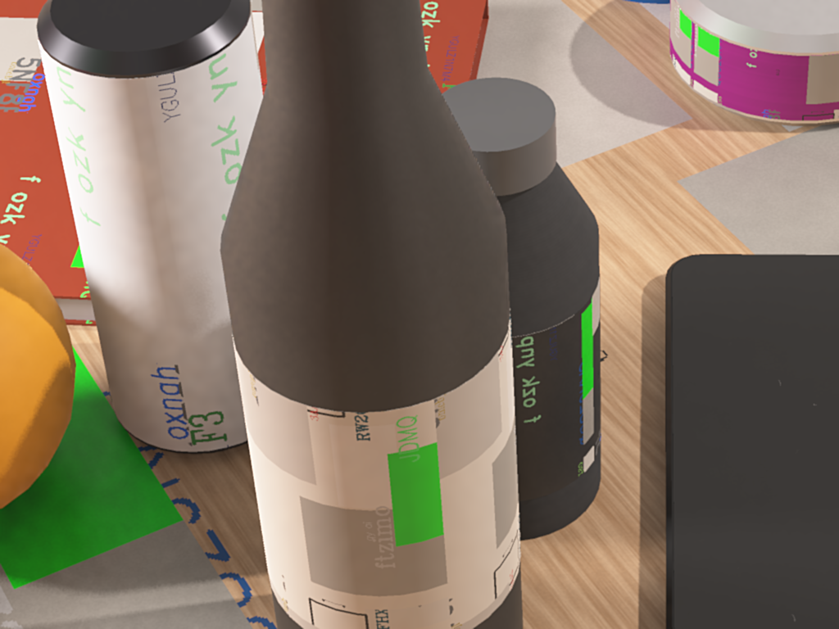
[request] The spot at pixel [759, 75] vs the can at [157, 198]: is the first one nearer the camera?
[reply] Nope.
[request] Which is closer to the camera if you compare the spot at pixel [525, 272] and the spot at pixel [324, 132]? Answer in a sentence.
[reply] Of the spot at pixel [525, 272] and the spot at pixel [324, 132], nearest the camera position is the spot at pixel [324, 132].
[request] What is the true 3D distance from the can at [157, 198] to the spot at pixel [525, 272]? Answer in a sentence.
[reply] Measured point to point, the can at [157, 198] and the spot at pixel [525, 272] are 95mm apart.
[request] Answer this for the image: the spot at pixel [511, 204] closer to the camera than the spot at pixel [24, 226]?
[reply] Yep.
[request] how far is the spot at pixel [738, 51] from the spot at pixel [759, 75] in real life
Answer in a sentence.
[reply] The segment joining the spot at pixel [759, 75] and the spot at pixel [738, 51] has a length of 10mm.
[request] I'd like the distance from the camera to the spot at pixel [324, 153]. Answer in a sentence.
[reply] From the lens, the spot at pixel [324, 153] is about 428mm away.
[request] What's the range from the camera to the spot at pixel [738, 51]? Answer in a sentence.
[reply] In camera coordinates, the spot at pixel [738, 51] has a depth of 699mm.
